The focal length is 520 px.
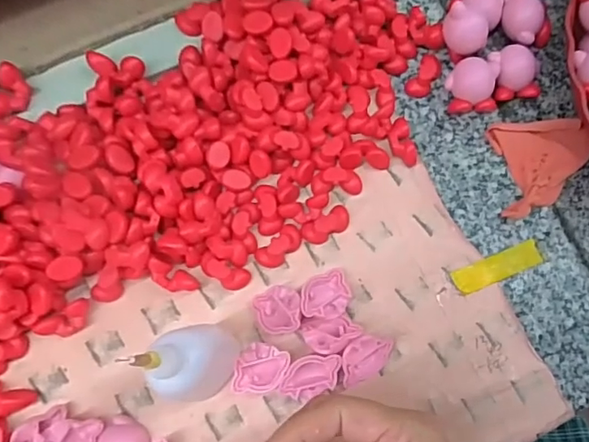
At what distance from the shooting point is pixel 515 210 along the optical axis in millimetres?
320

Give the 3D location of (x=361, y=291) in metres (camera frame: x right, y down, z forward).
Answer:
(0.044, 0.045, 0.325)

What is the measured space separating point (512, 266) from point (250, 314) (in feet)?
0.558

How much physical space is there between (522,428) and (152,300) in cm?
24.3

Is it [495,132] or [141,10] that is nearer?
[495,132]

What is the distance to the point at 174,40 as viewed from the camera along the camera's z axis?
0.377 m

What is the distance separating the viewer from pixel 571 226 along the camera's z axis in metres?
0.329

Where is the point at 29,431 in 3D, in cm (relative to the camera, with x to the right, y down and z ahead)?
(-13.9, 11.8, 31.4)

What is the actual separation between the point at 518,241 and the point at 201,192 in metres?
0.203

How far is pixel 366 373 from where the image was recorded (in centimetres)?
30.5

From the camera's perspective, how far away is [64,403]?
1.091ft

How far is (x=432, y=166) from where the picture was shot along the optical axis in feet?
1.138

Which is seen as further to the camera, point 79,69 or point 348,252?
point 79,69

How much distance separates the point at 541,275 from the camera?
0.316 m

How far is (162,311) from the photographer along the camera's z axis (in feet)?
1.110

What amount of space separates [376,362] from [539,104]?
217 mm

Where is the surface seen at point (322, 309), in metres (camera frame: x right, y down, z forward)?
(0.019, 0.053, 0.307)

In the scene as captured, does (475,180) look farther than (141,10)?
No

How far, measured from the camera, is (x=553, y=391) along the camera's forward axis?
29.5 cm

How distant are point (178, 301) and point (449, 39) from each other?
240 mm

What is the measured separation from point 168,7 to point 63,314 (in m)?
0.201
